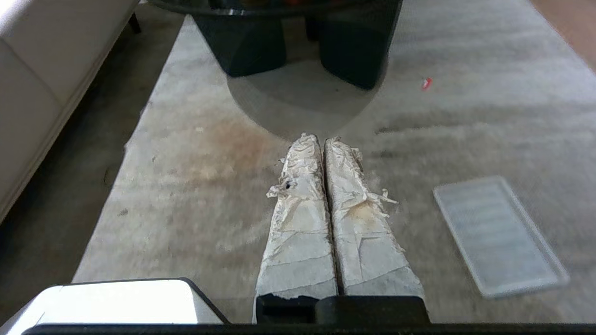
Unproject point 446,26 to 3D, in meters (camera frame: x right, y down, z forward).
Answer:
(0.606, -0.575, 1.266)

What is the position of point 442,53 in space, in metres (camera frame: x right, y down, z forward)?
(0.542, -0.430, 1.166)

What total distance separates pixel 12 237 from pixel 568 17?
2082 mm

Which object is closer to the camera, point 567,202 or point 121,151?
point 567,202

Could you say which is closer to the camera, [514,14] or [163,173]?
[163,173]

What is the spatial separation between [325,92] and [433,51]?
0.459 m

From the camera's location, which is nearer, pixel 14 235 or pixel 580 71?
pixel 14 235

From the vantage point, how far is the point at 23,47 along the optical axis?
796 millimetres

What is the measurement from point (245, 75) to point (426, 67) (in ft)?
2.197

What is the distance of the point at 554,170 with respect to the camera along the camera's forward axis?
81.9 cm

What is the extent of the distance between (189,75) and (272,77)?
350 millimetres

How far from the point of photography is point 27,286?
774mm

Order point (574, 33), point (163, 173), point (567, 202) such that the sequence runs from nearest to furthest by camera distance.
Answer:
point (567, 202) → point (163, 173) → point (574, 33)

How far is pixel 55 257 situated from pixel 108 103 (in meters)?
0.625

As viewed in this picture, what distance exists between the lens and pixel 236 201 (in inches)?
33.97

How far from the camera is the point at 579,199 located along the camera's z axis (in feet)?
2.510

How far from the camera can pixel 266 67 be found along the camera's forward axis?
46.54 inches

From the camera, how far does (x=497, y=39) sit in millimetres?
1182

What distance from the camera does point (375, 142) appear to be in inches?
36.91

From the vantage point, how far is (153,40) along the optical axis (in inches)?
56.84

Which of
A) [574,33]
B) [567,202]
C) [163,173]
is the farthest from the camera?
[574,33]

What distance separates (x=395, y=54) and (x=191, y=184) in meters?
0.882

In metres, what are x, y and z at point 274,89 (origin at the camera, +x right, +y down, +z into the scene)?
(-0.087, -0.282, 1.130)
